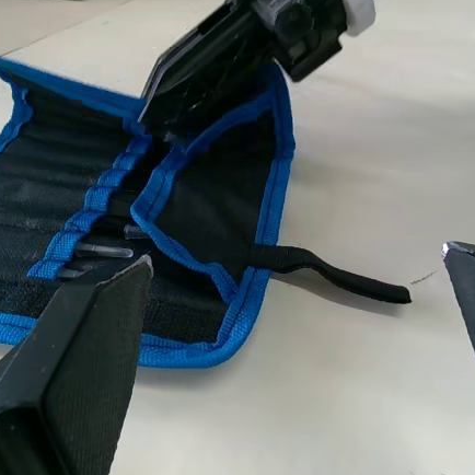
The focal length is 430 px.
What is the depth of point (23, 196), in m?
0.201
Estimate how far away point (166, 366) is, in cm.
14.4
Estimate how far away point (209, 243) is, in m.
0.183
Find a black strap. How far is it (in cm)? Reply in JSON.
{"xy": [282, 259], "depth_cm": 18.3}
